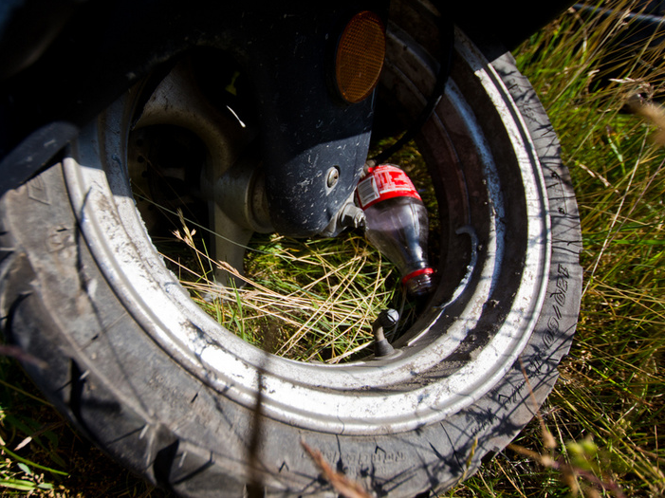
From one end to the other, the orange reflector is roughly 0.065 meters.
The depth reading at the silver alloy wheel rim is 0.351 meters.
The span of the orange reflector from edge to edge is 0.033 meters.
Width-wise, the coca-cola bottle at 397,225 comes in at 0.063 meters.
